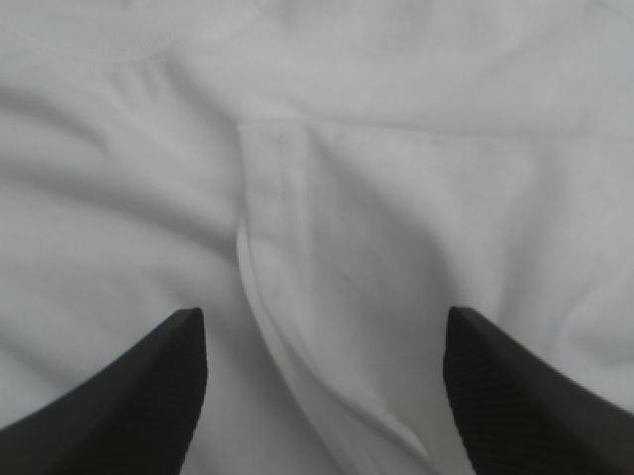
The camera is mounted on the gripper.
Q1. how far is the spot at pixel [145, 379] from the spot at pixel [318, 214] in real life
Use a full sentence.
A1. The vector from the spot at pixel [318, 214] to the spot at pixel [145, 379] has a length of 10.9 cm.

Q2. For this image, determine the depth of the spot at pixel [105, 398]. Use a full sentence.
A2. Relative to the camera, the spot at pixel [105, 398] sits at a depth of 8.0 cm.

Q3. Compared with the spot at pixel [370, 329], is the spot at pixel [613, 423] closer to the camera? Write 1 for yes and 0 for no.
A3. 1

Q4. What is the depth value of the spot at pixel [26, 421]? Use a full sentence.
A4. The distance between the camera and the spot at pixel [26, 421] comes out to 7.4 cm.

